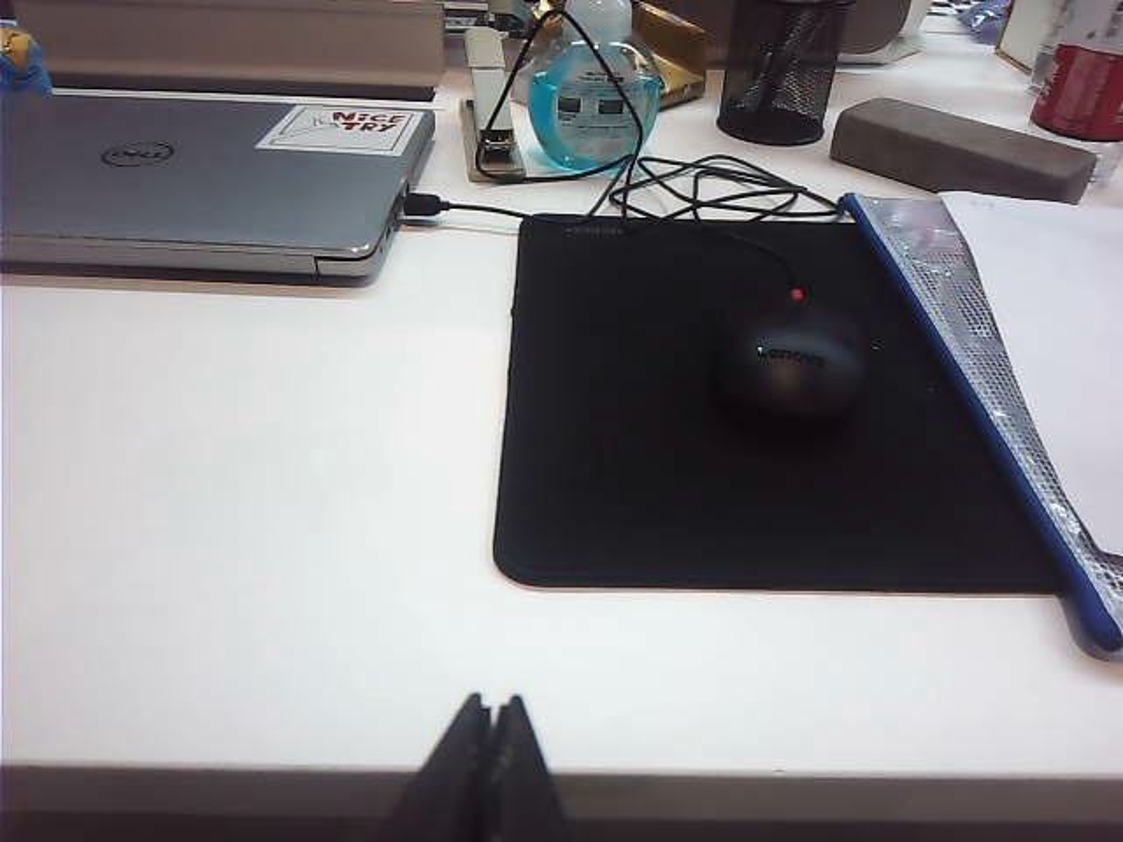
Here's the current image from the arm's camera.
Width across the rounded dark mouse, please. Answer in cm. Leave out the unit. 5.8
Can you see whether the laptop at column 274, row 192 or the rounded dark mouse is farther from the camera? laptop
